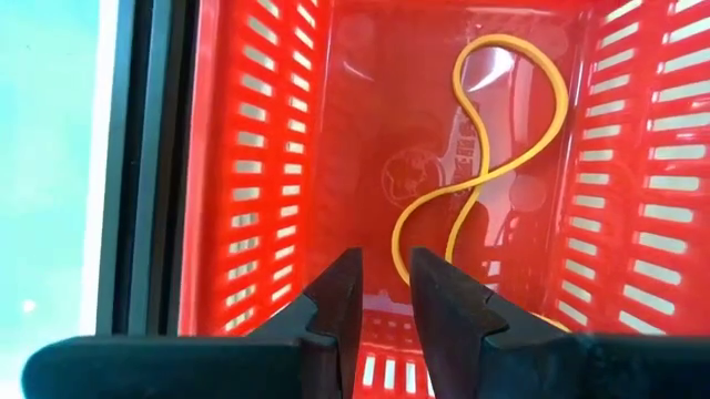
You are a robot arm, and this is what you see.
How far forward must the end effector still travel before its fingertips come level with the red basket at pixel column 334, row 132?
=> The remaining forward travel before the fingers are even with the red basket is 1.3 inches.
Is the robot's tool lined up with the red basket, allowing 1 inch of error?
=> No.
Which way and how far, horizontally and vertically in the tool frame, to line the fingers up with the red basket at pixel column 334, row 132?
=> The in-plane displacement from the gripper axis to the red basket at pixel column 334, row 132 amounts to 0.7 inches to the left and 1.4 inches up.
